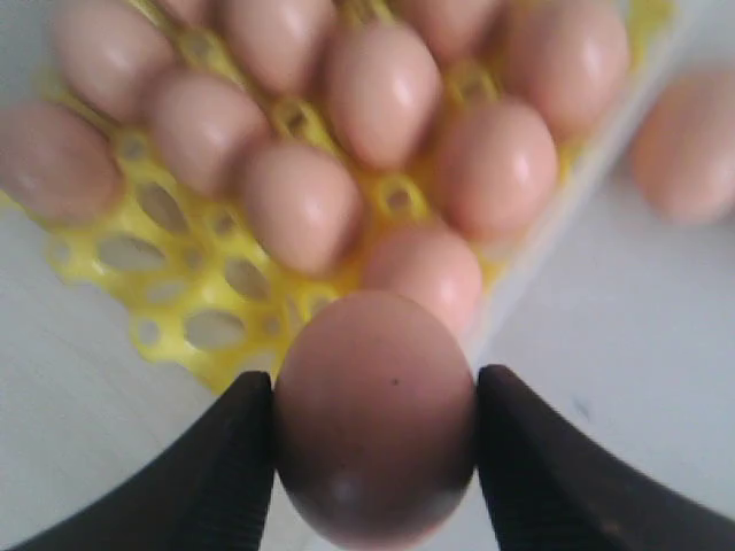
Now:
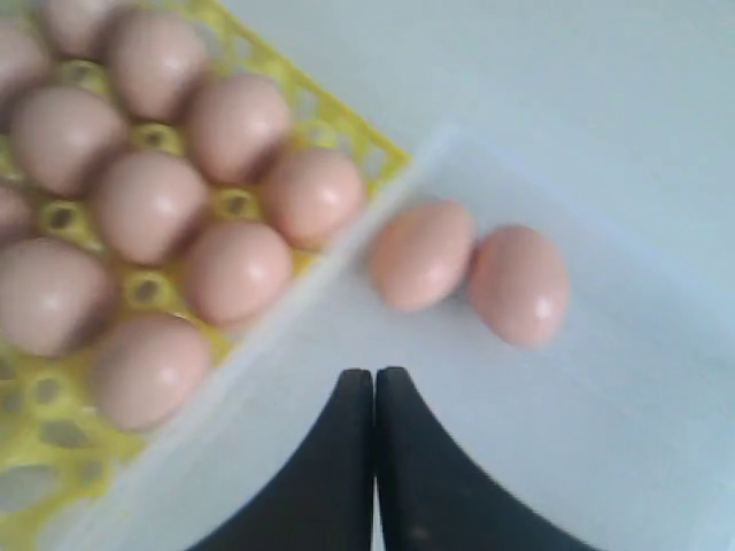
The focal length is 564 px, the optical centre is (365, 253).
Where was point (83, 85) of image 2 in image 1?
out of view
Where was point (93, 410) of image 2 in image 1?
hidden
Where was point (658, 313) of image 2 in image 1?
out of view
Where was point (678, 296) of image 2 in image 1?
out of view
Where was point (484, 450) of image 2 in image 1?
out of view
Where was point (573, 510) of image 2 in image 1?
out of view
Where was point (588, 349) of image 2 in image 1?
out of view
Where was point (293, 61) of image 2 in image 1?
out of view
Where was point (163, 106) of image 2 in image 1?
out of view
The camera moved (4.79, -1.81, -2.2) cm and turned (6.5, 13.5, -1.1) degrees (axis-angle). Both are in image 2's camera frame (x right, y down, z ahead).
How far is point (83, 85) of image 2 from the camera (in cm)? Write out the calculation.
Match in image 1: out of view, so can't triangulate
Estimated depth ≈ 24.3 cm
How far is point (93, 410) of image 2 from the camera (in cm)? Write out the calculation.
Match in image 1: hidden, so can't triangulate
Estimated depth ≈ 21.5 cm
